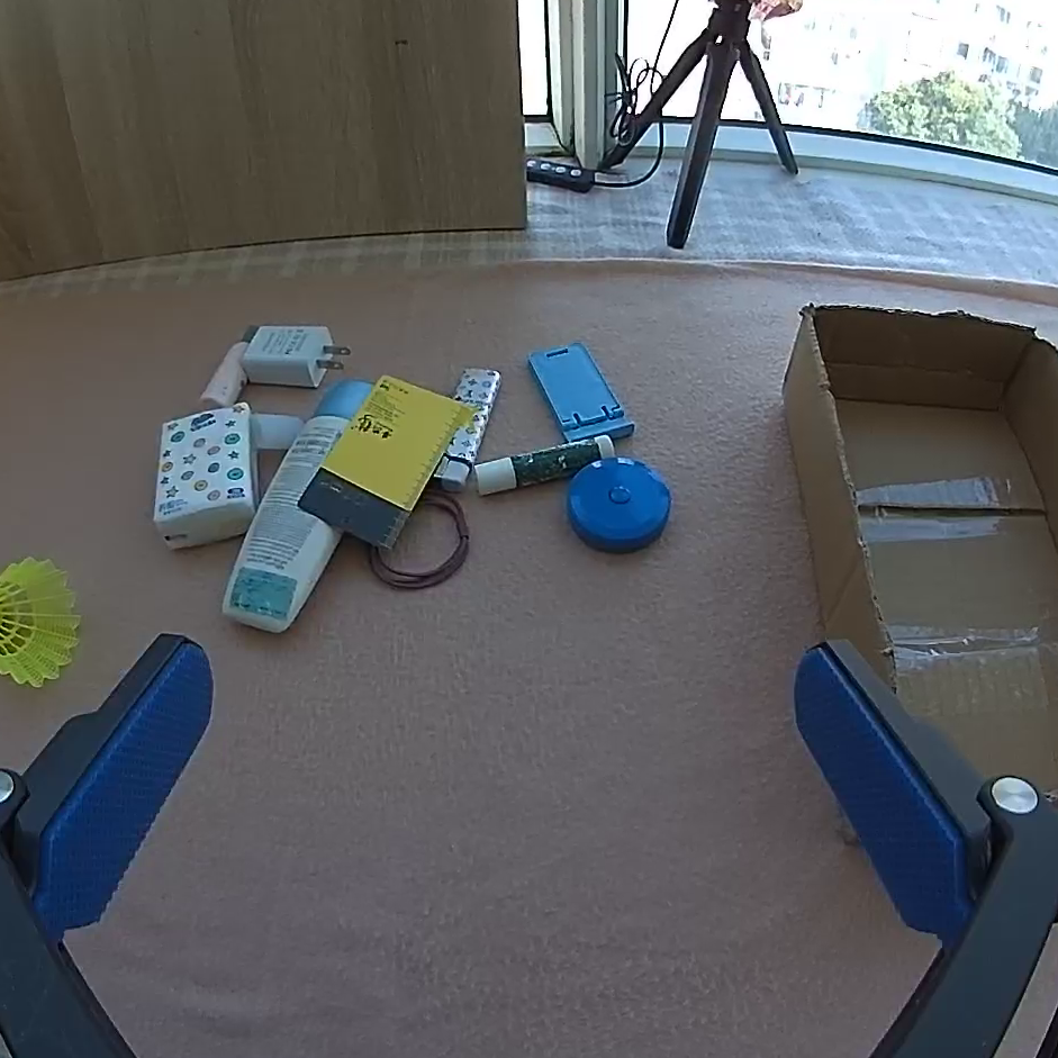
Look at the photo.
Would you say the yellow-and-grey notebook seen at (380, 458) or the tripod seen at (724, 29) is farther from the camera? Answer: the tripod
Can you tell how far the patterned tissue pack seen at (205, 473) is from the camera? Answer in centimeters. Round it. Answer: 33 centimeters
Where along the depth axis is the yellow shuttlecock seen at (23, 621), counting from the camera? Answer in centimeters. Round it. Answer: 30 centimeters
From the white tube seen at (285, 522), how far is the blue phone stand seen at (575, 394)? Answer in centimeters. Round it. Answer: 17 centimeters
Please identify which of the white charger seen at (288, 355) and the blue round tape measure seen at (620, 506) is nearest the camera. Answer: the blue round tape measure
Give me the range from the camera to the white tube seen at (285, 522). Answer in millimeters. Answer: 313 millimeters
